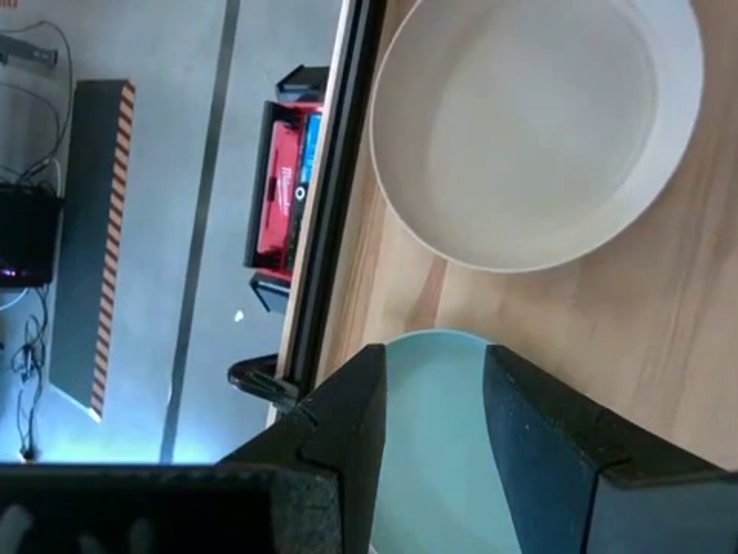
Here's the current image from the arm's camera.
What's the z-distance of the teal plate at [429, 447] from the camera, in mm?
354 millimeters
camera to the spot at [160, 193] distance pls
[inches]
79.0 inches
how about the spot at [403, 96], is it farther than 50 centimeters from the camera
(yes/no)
No
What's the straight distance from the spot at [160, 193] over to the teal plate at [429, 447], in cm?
192.0 centimeters
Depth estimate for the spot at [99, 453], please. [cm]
231.9 centimeters
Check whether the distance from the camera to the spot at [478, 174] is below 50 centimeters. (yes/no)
Yes
